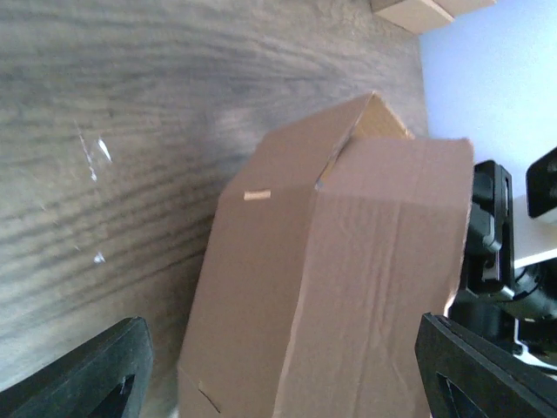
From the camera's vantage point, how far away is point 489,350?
2.73 inches

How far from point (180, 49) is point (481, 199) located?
23.1 cm

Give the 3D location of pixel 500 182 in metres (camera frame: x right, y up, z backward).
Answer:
(0.155, 0.021, -0.239)

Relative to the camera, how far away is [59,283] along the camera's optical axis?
18.1 cm

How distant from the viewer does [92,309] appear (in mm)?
194

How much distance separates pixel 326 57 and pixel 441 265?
32.5 cm

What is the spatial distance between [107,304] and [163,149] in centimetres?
10.3

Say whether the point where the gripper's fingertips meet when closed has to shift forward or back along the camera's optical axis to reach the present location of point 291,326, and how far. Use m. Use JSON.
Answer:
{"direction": "forward", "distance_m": 0.047}

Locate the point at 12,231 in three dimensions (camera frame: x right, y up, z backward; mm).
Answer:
(-133, -9, -166)

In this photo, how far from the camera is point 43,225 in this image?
17.5 cm

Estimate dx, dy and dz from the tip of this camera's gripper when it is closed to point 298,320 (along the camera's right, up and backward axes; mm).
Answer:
(6, -10, -46)

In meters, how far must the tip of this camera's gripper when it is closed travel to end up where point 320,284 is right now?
0.05

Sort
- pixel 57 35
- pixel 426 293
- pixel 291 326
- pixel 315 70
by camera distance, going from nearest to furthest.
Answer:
pixel 426 293, pixel 291 326, pixel 57 35, pixel 315 70

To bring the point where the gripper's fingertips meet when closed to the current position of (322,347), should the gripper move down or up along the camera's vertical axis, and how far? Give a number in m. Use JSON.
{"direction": "down", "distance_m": 0.019}

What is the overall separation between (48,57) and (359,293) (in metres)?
0.20

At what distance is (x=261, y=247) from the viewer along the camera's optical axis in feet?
0.58

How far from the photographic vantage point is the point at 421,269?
0.409ft

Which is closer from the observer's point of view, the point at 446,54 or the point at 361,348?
the point at 361,348

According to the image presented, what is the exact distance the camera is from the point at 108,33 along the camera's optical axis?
0.660 feet

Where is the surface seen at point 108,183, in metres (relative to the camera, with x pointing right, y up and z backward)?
(-0.103, 0.017, -0.201)

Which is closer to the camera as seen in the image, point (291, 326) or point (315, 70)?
point (291, 326)

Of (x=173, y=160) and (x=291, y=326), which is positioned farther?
(x=173, y=160)

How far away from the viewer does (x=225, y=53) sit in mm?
271

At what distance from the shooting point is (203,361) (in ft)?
0.63

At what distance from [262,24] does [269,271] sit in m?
0.24

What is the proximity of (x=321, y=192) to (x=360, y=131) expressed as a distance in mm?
48

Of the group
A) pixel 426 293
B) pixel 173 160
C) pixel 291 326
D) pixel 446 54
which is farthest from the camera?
pixel 446 54
